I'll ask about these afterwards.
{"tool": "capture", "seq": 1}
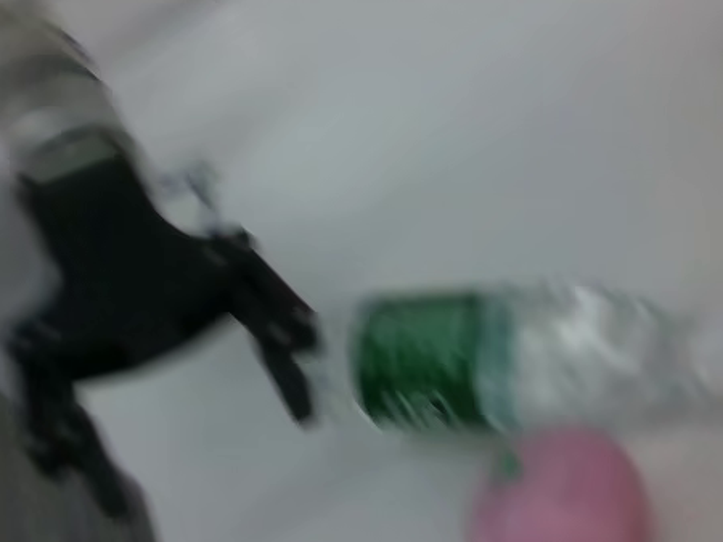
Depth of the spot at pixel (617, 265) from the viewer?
42.5 centimetres

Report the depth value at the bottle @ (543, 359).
36.0 centimetres

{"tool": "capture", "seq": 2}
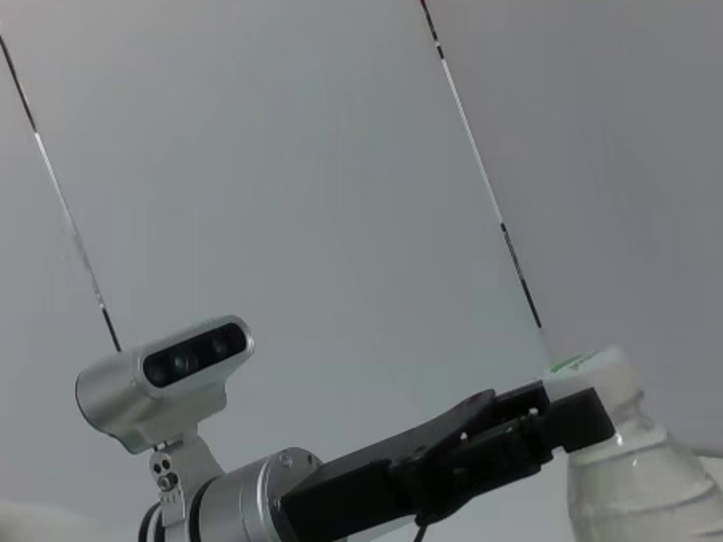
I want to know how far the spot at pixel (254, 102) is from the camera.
92.2 centimetres

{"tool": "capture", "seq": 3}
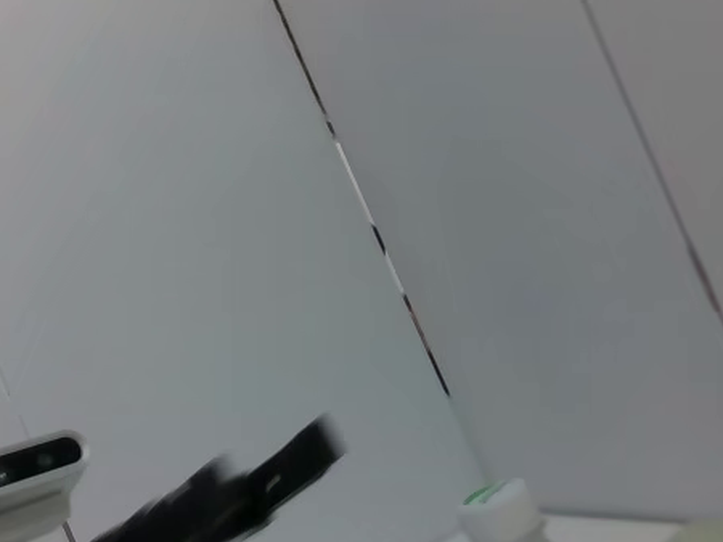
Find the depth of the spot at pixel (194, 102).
96.9 centimetres

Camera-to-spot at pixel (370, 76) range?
91.8 centimetres

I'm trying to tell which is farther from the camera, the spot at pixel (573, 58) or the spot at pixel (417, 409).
the spot at pixel (417, 409)

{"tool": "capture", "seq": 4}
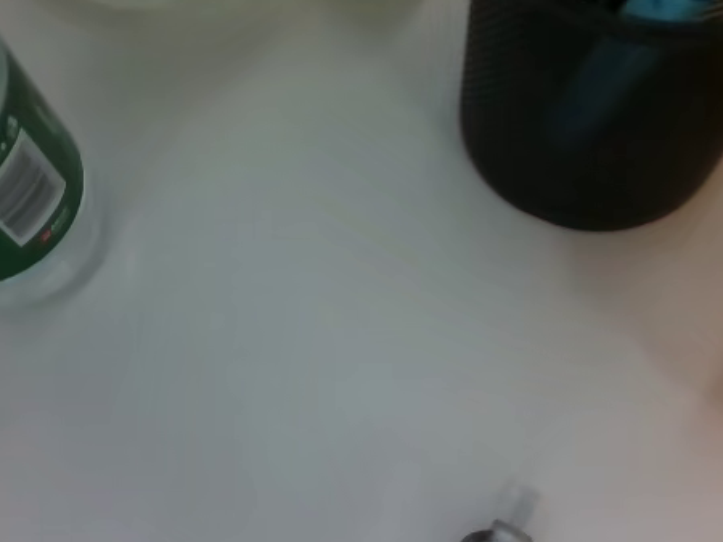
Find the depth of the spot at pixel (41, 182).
24.2 centimetres

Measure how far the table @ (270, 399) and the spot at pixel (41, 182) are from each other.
8.5 centimetres

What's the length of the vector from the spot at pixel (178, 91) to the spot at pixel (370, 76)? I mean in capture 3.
19.6 centimetres

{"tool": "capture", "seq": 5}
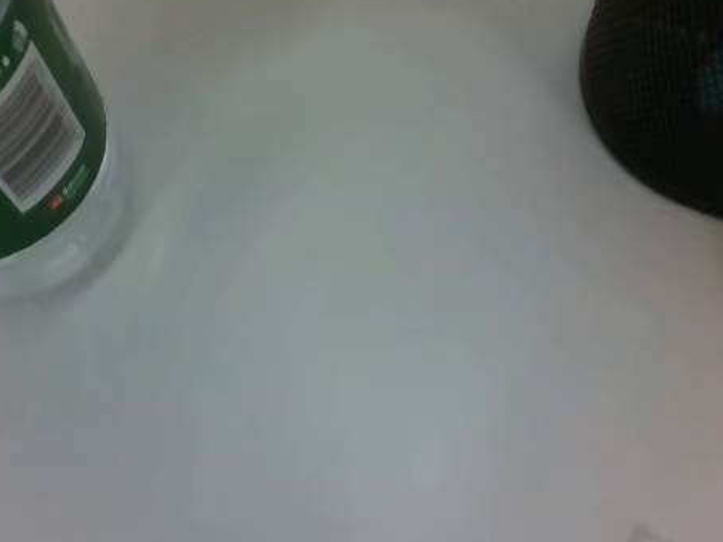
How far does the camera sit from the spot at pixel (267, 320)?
21.9 centimetres

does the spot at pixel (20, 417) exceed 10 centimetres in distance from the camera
yes

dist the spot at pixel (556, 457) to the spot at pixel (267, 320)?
7.0 centimetres

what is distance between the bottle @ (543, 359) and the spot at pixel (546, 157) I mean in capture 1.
15.7 centimetres

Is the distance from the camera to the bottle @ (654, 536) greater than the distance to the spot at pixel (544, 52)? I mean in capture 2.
no

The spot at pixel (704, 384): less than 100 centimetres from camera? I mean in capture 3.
yes

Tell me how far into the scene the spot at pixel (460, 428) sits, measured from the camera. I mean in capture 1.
38.6 centimetres

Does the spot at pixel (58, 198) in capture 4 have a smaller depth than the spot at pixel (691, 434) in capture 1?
yes

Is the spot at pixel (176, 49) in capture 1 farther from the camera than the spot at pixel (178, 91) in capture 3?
no

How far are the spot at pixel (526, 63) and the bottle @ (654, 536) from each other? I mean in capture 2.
57.7 centimetres

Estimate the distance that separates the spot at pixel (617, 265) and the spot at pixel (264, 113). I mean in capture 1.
28.1 centimetres

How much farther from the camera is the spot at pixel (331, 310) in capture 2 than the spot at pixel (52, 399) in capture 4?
65.5 centimetres

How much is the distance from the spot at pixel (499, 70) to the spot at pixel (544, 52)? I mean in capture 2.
7.4 centimetres

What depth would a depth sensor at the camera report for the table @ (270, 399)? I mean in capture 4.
27.2 centimetres

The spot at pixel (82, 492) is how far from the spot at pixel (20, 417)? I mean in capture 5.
2.3 centimetres

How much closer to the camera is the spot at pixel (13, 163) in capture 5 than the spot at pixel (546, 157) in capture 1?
31.2 centimetres

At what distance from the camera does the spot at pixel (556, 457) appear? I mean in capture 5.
20.6 centimetres

